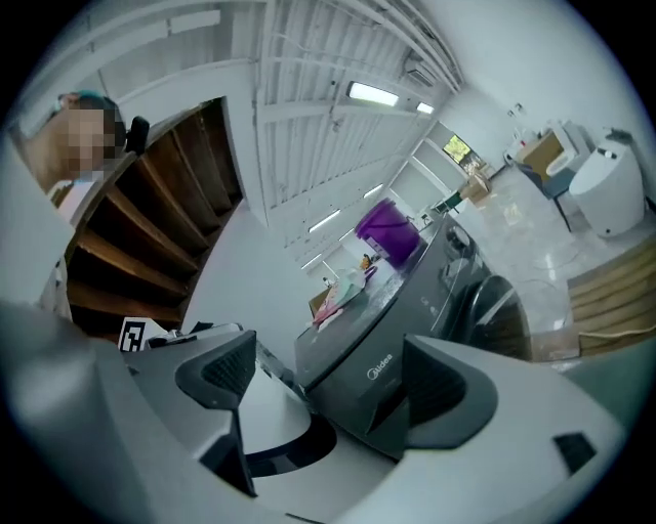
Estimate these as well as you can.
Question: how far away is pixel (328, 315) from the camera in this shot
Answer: 20.3 in

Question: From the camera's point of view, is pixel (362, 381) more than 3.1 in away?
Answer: Yes

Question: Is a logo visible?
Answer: Yes

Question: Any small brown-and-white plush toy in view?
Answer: No

